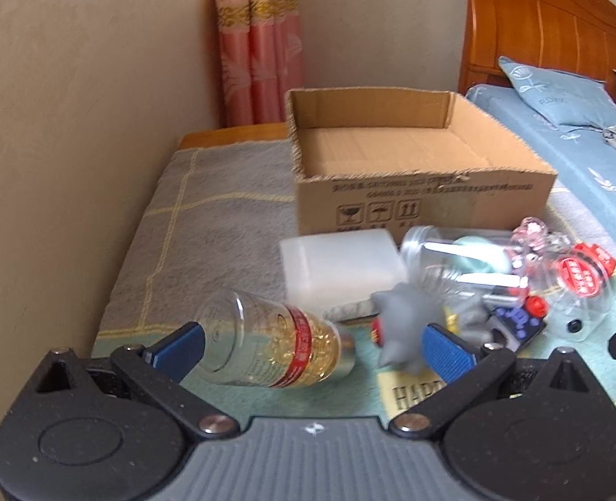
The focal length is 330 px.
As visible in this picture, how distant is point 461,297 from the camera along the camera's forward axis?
0.214m

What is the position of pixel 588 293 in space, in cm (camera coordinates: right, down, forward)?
(22.2, 3.5, 19.3)

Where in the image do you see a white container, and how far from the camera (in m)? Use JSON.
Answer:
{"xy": [340, 260], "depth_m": 0.228}

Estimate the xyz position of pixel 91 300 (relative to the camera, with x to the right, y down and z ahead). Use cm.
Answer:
(-19.1, 4.4, 24.8)

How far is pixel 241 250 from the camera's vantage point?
11.47 inches

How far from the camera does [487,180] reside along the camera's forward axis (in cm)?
24.5

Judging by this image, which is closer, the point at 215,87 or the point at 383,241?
the point at 383,241

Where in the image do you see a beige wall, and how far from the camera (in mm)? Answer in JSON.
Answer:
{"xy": [72, 125], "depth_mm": 219}

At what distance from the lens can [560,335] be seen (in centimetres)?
20.9

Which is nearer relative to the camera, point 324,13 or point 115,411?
point 115,411

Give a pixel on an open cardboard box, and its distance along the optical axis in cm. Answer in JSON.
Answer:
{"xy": [412, 179], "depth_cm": 23.8}

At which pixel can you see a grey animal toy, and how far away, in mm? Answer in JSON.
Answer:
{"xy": [403, 327], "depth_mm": 190}

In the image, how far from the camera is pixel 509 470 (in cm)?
4.0

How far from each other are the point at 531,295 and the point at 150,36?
1.732 ft

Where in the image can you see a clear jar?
(457, 264)

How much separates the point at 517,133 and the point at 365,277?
0.997 metres

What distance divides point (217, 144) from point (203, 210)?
0.543 ft

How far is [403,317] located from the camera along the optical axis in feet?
0.634

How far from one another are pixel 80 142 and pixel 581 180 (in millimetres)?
973

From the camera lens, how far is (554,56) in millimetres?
1001

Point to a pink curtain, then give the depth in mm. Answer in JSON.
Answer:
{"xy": [255, 36], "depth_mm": 612}

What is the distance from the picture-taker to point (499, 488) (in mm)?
37

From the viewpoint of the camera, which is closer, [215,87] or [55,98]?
[55,98]
